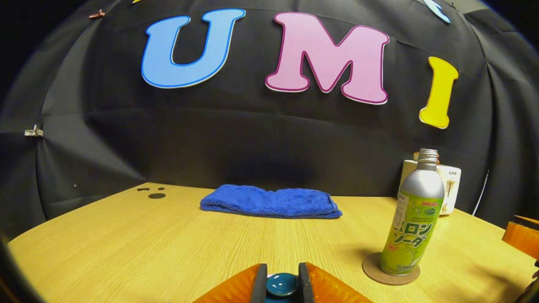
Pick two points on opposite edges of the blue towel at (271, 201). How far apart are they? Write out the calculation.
True span ~ 33.7 cm
Endpoints: (203, 198), (336, 205)
Apparent span = sqrt((336 - 203)**2 + (205 - 198)**2) = 133 px
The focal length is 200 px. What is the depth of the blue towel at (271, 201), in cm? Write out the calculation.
Distance from the camera = focal length * true span / apparent span = 200 * 33.7 / 133 = 50.7 cm
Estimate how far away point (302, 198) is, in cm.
55.4
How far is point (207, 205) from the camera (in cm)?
46.0
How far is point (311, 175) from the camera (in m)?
0.63
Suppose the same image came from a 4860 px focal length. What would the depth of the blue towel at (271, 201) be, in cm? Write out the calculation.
Distance from the camera = focal length * true span / apparent span = 4860 * 33.7 / 133 = 1231.4 cm
